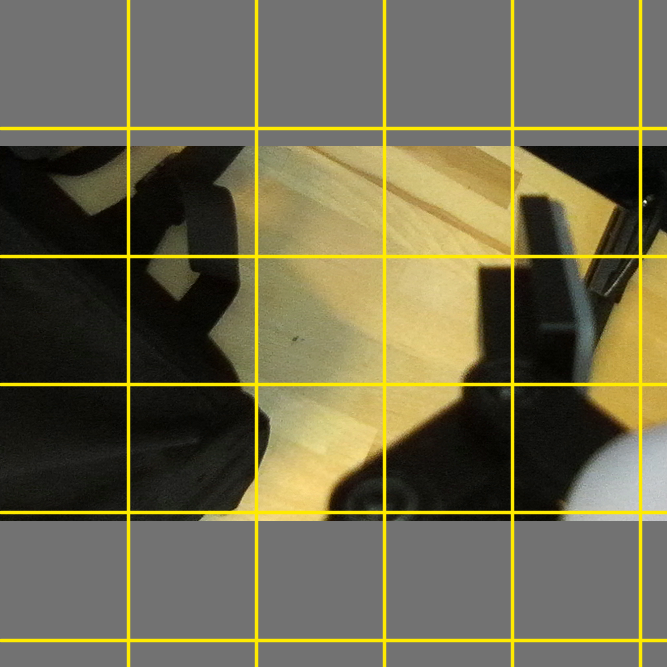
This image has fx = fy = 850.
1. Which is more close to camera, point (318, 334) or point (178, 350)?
Looking at point (318, 334) and point (178, 350), the camera sits closer to point (178, 350).
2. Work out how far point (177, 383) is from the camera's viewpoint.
From where the picture was taken, point (177, 383) is about 42.5cm away.
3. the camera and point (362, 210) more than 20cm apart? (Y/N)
Y.
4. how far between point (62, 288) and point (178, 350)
The distance separating point (62, 288) and point (178, 350) is roughly 6.0cm.
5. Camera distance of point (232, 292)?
The camera is separated from point (232, 292) by 52.7cm.
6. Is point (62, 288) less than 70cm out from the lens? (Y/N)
Y.
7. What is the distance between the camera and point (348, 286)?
In this image, the depth of point (348, 286) is roughly 54.6cm.
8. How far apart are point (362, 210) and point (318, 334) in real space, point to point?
The real-world distance between point (362, 210) and point (318, 334) is approximately 8.4cm.
